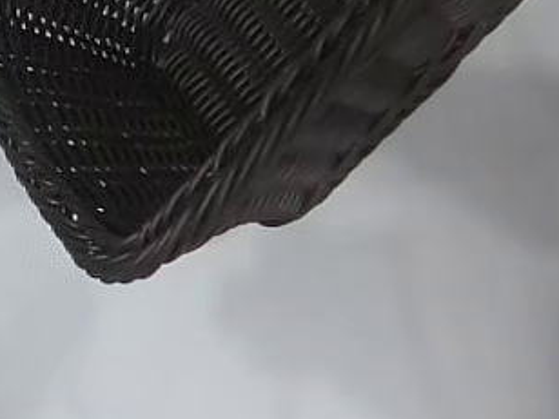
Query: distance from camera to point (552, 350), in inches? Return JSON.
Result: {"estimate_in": 12.0}
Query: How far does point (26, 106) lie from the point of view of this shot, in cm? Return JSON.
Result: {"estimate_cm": 36.0}
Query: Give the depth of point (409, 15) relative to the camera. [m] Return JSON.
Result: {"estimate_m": 0.265}
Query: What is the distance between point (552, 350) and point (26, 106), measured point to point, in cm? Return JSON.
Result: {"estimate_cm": 21.3}
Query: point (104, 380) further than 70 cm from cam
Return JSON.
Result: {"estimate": false}
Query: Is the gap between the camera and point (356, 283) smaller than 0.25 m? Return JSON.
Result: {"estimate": false}
